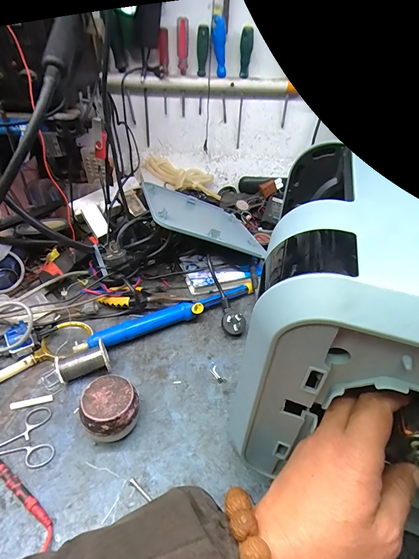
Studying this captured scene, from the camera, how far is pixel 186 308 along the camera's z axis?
0.507m

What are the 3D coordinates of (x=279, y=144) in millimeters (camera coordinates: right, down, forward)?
(173, -332, 780)

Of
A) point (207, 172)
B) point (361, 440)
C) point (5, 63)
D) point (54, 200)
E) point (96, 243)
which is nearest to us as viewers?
point (361, 440)

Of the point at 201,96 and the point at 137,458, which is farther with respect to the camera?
the point at 201,96

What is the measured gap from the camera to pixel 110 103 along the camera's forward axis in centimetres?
63.0

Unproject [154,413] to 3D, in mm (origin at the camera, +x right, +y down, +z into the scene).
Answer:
(-68, 167, 394)

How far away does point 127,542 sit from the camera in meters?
0.211

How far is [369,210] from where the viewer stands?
245 millimetres

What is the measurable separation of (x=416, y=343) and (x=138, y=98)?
73.9 centimetres

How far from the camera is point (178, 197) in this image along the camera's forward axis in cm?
67.1

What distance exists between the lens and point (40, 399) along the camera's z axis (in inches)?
15.61

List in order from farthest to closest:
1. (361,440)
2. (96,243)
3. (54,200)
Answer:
(54,200)
(96,243)
(361,440)

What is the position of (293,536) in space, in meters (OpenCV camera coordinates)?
(0.054, 0.164, 0.202)

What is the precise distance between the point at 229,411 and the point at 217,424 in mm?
23

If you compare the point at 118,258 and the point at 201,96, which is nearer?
the point at 118,258

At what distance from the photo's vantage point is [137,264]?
1.788 feet

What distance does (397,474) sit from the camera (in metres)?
0.231

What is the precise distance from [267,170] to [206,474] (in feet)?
2.304

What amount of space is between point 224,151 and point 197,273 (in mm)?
381

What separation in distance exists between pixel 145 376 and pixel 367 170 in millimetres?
361

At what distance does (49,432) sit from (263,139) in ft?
2.389

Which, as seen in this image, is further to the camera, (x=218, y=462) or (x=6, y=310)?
(x=6, y=310)

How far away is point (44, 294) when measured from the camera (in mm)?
546
